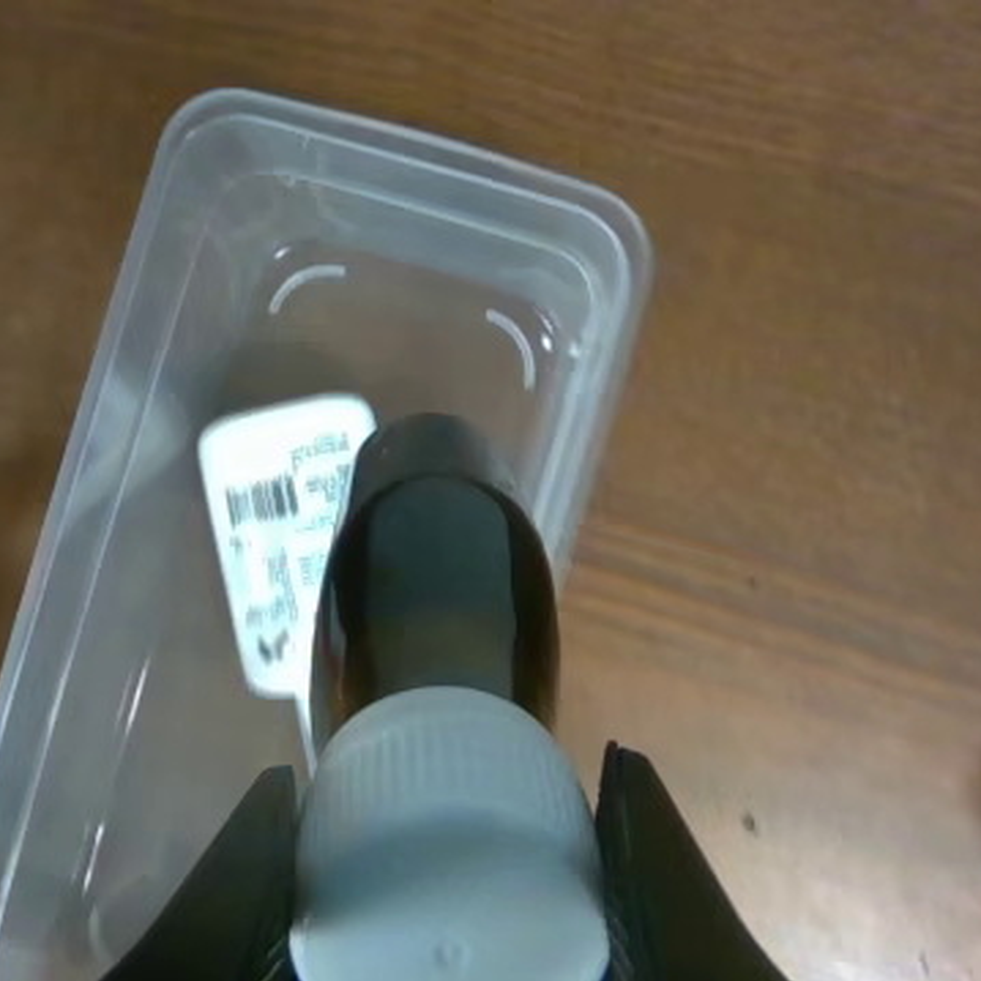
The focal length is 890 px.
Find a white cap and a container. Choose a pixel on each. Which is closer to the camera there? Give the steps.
White cap: at (449, 845), depth: about 7.1 cm
Container: at (364, 260), depth: about 32.9 cm
Comparison: 7.1 < 32.9
Closer: white cap
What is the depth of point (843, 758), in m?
0.318
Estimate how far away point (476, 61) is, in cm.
32.7
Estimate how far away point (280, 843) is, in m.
0.074
